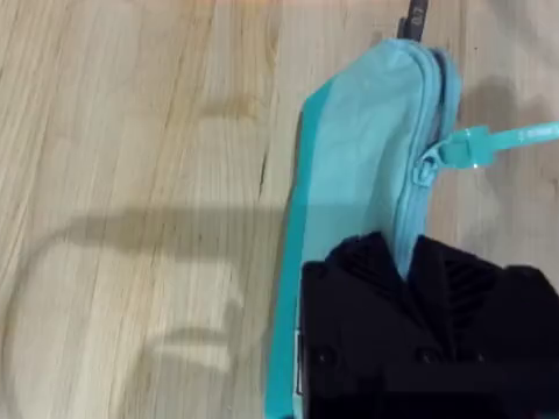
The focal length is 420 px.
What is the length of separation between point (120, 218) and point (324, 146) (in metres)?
0.136

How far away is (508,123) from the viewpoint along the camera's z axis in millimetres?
303

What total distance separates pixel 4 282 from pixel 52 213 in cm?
4.8

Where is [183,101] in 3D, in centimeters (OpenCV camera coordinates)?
(-6.3, -7.1, 28.1)

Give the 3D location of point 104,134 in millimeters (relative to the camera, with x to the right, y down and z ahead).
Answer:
(-111, -47, 273)

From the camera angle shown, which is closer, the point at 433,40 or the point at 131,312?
the point at 131,312

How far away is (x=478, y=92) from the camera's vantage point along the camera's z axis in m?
0.304

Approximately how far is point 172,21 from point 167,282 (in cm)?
17.3

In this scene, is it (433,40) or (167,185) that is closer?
(167,185)

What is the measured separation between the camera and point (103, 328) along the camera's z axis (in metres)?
0.256

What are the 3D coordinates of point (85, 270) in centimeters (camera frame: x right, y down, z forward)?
(-11.7, 3.7, 26.0)

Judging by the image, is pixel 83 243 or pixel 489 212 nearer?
pixel 83 243

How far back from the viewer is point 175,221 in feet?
0.884

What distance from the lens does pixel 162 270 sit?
0.264 metres

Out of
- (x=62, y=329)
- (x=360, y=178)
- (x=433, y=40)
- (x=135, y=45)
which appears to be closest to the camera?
(x=360, y=178)

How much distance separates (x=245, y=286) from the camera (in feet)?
0.877

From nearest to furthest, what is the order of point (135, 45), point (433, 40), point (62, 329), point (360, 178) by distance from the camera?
point (360, 178)
point (62, 329)
point (135, 45)
point (433, 40)

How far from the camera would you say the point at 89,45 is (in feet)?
0.920

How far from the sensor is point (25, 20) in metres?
0.279

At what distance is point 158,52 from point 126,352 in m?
0.191

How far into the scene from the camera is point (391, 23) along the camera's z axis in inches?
11.99

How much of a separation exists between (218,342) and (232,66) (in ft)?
0.590

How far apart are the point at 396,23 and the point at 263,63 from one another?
102 mm
